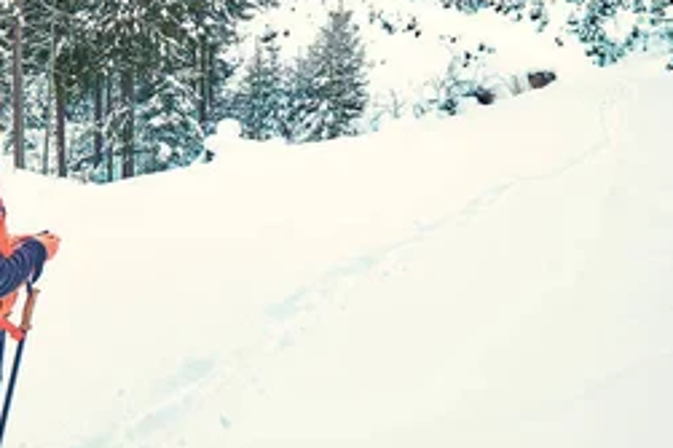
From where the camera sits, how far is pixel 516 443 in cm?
352

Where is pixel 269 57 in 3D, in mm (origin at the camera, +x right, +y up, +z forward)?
(-3481, 8495, 32847)

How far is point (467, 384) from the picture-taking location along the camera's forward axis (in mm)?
4215

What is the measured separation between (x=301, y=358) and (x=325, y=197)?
13.3ft

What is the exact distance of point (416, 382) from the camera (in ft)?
14.2

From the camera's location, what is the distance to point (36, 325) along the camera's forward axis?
5.24 m

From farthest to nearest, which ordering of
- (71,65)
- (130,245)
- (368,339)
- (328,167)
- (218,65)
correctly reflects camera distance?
(218,65)
(71,65)
(328,167)
(130,245)
(368,339)

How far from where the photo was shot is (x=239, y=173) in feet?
31.7

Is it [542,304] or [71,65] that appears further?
[71,65]

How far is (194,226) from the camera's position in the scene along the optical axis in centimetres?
744

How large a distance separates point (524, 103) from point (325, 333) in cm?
1141

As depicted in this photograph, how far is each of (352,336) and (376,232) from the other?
242cm

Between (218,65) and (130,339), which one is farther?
(218,65)

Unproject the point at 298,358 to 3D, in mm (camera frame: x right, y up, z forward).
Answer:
(-282, -904, 4809)

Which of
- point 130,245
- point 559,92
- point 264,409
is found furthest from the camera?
point 559,92

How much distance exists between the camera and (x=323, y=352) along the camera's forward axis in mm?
4871

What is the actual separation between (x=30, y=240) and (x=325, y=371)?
7.76 feet

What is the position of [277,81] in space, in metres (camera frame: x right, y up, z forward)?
(-2.95, 6.98, 31.68)

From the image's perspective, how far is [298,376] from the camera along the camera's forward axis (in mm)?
4563

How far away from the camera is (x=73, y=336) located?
5190 mm

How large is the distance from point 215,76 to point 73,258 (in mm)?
20681

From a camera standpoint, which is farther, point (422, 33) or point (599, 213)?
point (422, 33)

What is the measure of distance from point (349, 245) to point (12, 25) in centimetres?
1440
